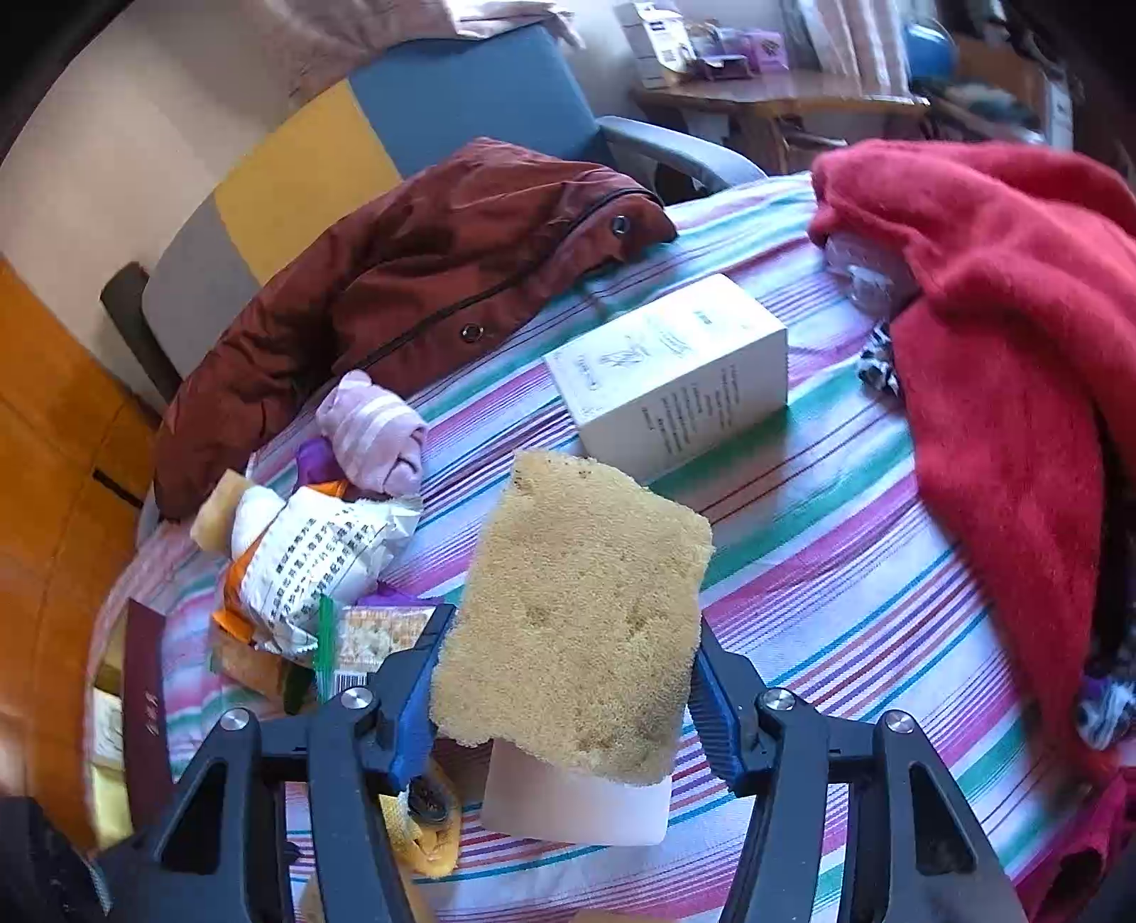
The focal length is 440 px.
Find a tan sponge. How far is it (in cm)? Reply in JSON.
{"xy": [576, 611], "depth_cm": 9.9}
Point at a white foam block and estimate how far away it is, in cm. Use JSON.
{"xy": [576, 810], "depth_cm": 10.4}
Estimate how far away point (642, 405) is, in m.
0.160
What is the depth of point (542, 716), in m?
0.088
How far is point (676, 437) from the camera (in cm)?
17.8
